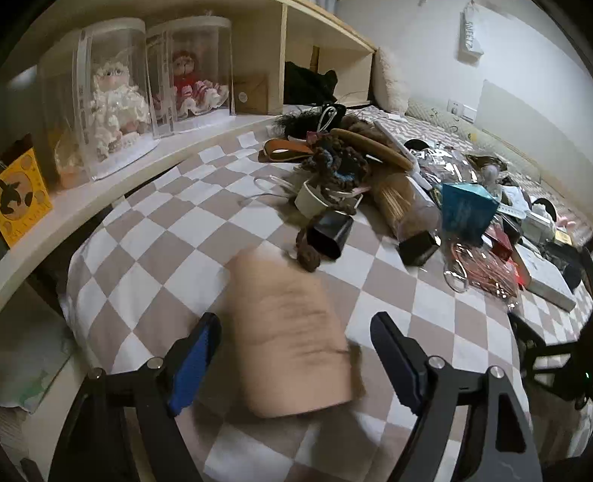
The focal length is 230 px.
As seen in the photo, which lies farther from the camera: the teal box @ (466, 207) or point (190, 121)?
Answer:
Point (190, 121).
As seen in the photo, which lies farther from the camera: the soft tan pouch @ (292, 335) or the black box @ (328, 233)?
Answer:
The black box.
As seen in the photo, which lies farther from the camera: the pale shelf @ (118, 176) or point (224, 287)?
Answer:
The pale shelf @ (118, 176).
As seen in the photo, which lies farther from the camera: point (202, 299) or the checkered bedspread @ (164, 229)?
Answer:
The checkered bedspread @ (164, 229).
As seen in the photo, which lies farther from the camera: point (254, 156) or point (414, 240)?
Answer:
Point (254, 156).
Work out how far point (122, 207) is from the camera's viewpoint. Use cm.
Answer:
19.2 cm.
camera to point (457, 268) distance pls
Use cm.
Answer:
17.9 cm.
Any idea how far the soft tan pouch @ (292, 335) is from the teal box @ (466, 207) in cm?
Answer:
20.4 cm.
